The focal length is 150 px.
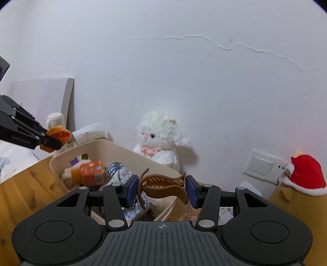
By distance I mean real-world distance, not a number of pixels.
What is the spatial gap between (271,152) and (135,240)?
48.3 cm

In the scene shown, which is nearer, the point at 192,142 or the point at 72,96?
the point at 192,142

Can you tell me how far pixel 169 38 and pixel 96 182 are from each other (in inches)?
17.63

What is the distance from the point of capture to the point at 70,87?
603 mm

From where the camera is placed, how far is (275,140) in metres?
0.371

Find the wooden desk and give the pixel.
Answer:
[24,184]

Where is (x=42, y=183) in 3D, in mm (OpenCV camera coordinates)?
(-387, 125, 373)

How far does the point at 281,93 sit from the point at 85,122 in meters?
0.775

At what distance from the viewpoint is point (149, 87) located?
0.479 m

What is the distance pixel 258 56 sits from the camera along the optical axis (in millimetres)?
313

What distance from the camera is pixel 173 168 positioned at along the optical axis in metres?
0.424

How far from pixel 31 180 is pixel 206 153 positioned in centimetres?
59.8

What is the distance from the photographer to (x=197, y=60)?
39.0cm

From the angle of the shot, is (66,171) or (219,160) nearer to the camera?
(66,171)

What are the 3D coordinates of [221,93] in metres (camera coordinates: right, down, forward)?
(0.167, -0.146, 0.398)

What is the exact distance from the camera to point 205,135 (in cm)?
46.1

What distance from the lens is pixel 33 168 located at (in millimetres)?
418

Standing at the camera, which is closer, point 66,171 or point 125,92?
point 66,171
